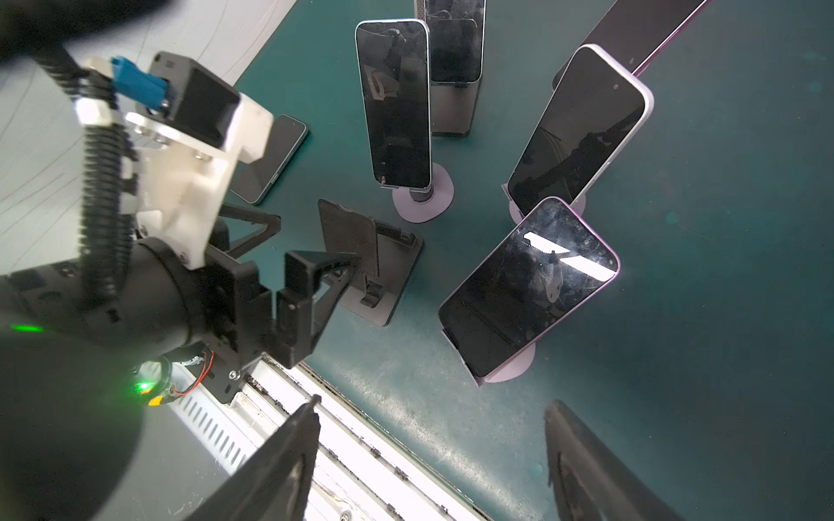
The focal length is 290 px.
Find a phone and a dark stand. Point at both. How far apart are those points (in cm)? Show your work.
Phone: at (600, 105), depth: about 20.9 cm
Dark stand: at (386, 246), depth: about 38.0 cm
Gap across the image: about 20.1 cm
Depth gap = 38.0 - 20.9 = 17.1 cm
Total distance = sqrt(gap across the image^2 + depth gap^2) = sqrt(20.1^2 + 17.1^2) = 26.4 cm
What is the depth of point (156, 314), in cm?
14.0
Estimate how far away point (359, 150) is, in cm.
44.5
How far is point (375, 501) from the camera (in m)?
0.296
